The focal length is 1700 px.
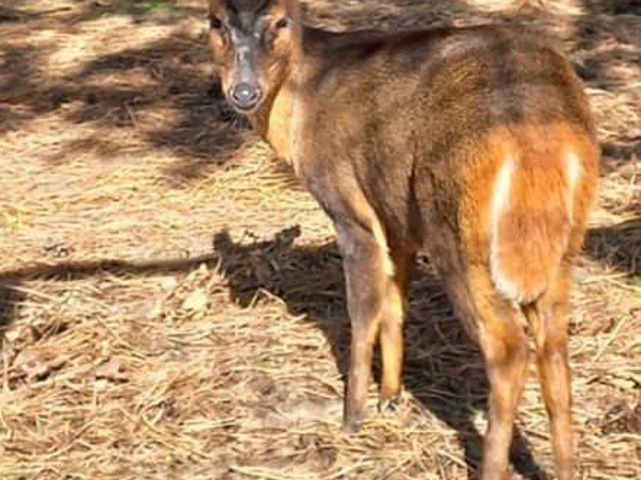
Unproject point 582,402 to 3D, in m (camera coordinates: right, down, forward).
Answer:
(0.72, 0.45, 4.68)

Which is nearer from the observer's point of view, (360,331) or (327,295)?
(360,331)

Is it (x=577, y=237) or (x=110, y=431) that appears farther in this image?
(x=110, y=431)

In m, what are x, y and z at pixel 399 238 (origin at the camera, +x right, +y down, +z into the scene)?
(0.21, 0.00, 4.45)

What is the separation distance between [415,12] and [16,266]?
3.78m

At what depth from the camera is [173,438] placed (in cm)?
460

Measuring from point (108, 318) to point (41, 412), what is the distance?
0.66 m

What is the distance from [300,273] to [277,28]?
1.14 meters

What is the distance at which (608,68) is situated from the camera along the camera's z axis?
787cm

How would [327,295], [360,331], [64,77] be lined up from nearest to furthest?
[360,331] → [327,295] → [64,77]

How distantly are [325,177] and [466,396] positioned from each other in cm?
75

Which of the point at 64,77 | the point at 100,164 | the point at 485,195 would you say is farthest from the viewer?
the point at 64,77

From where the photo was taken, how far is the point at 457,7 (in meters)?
9.14

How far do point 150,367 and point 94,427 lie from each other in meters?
0.39

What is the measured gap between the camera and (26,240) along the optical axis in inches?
243

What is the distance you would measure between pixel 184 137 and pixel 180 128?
0.42 ft

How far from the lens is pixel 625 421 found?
179 inches

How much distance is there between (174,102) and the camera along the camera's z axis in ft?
25.7

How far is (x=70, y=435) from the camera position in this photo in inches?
182

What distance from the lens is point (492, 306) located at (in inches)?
154

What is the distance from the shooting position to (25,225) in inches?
249

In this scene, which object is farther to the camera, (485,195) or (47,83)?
(47,83)

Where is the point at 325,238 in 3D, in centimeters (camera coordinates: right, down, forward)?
(2, -1, 598)
